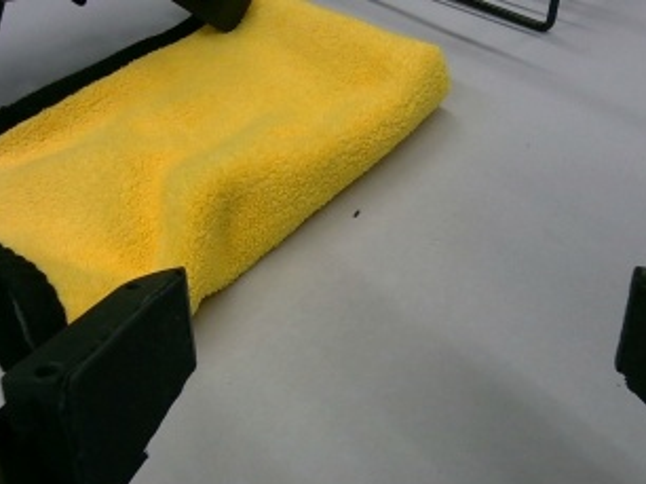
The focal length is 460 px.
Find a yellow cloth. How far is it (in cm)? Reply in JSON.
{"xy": [167, 172], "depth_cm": 17.5}
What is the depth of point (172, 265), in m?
0.152
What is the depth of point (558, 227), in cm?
16.5
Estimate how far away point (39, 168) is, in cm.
19.2
